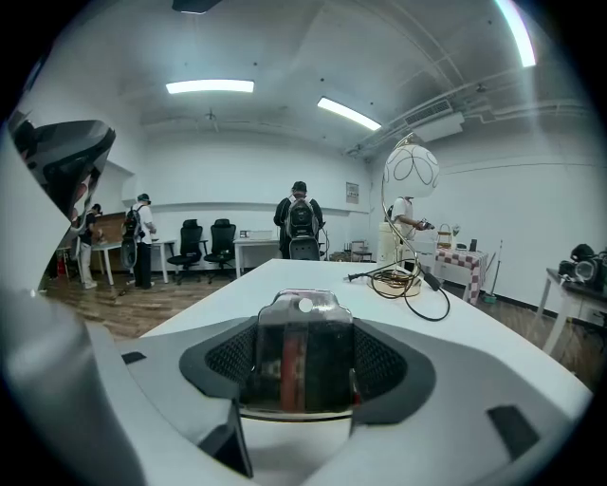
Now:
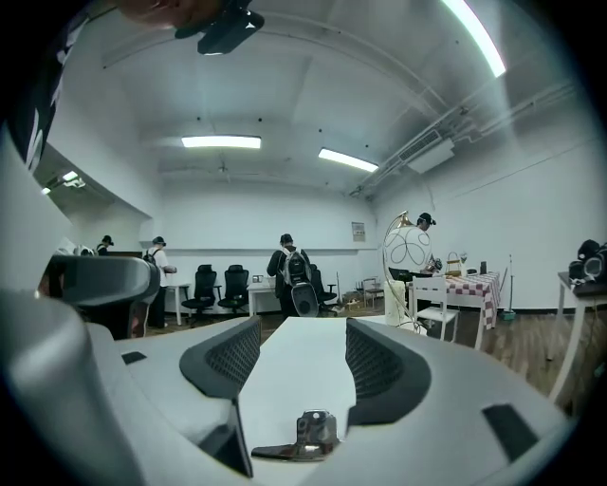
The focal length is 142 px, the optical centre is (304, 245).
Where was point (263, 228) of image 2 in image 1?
[252, 181]
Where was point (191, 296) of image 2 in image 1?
[176, 253]
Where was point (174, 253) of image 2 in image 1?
[158, 210]
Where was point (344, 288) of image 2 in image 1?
[333, 247]
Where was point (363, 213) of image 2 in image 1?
[359, 174]
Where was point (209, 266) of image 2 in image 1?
[194, 221]
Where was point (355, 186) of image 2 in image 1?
[353, 144]
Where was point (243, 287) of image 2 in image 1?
[230, 241]
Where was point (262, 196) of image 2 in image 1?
[252, 147]
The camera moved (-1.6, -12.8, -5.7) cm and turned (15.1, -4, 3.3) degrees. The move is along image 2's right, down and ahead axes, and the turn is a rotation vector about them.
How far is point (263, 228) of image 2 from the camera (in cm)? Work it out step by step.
Same point in image 1: (252, 181)
Lens distortion: small
Without the rotation = (252, 181) rotated by (-15.1, 4, -3.3) degrees = (264, 225)
Parallax in y = 225 − 228 = -3 px, too small to triangulate
Estimated depth ≈ 298.9 cm
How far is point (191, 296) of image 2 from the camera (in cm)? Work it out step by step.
Same point in image 1: (176, 253)
Lens distortion: too large to triangulate
Estimated depth ≈ 236.8 cm
